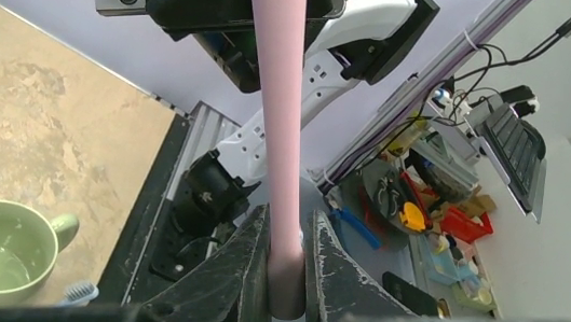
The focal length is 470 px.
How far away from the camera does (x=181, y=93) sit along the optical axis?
0.899 meters

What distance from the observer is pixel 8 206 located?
0.436m

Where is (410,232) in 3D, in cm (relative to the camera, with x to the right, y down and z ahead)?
(25.5, 14.4, 93.9)

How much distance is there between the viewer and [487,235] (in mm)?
2962

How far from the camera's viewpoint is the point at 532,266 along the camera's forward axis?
2617 millimetres

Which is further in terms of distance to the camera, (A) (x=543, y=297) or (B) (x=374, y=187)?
(A) (x=543, y=297)

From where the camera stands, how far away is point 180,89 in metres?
0.895

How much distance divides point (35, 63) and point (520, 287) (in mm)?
2713

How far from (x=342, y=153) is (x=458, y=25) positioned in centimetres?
33.4

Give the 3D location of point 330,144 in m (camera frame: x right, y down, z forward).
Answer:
(0.096, -0.035, 0.969)

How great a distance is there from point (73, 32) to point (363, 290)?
87.9 centimetres

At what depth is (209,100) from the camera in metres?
0.910

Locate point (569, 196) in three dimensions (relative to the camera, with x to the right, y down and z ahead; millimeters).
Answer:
(1676, 211, 2643)

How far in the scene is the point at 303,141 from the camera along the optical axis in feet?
3.166

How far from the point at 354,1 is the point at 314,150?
616mm

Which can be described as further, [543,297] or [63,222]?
[543,297]

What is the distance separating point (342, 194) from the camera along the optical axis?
981 mm

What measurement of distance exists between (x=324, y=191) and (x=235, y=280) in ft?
2.896

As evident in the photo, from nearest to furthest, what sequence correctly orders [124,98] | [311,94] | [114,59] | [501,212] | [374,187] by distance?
[311,94], [124,98], [114,59], [374,187], [501,212]

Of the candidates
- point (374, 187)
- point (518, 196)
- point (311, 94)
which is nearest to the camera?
point (311, 94)

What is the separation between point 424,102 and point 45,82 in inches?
24.80

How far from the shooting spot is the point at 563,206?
2.638 metres

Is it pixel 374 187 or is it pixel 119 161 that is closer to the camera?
pixel 119 161
